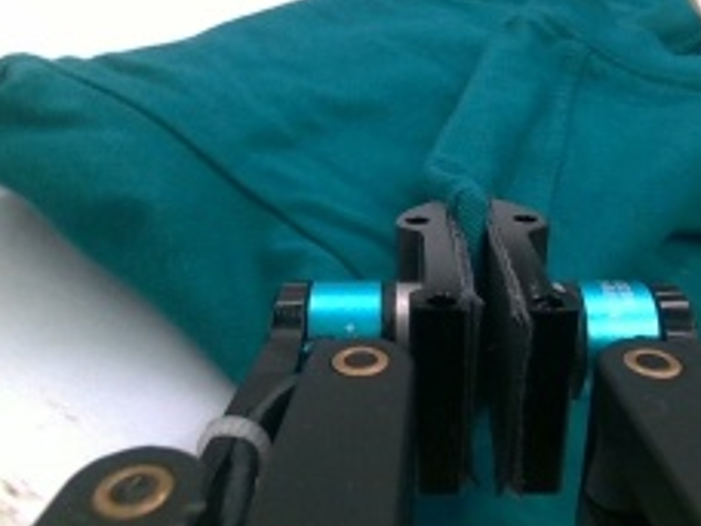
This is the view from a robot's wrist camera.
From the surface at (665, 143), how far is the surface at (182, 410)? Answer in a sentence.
Measured point to point, the surface at (665, 143) and the surface at (182, 410) are 13.9 centimeters apart.
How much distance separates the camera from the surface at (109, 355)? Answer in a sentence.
The camera sees the surface at (109, 355) at a depth of 13.9 centimeters.
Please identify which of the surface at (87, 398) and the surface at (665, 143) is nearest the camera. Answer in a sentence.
Of the two, the surface at (87, 398) and the surface at (665, 143), the one nearest the camera is the surface at (87, 398).
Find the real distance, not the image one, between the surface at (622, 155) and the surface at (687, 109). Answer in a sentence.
The Euclidean distance from the surface at (622, 155) to the surface at (687, 109) measures 3.1 centimeters.
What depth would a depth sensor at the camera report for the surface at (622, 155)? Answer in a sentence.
The surface at (622, 155) has a depth from the camera of 17.2 centimeters.
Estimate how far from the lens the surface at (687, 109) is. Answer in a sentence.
In this image, the depth of the surface at (687, 109) is roughly 18.3 centimeters.
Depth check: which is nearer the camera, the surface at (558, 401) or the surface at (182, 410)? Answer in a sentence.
In the depth comparison of the surface at (558, 401) and the surface at (182, 410), the closer one is the surface at (558, 401).
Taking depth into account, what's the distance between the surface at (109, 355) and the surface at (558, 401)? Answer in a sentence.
The vector from the surface at (109, 355) to the surface at (558, 401) has a length of 9.4 centimeters.
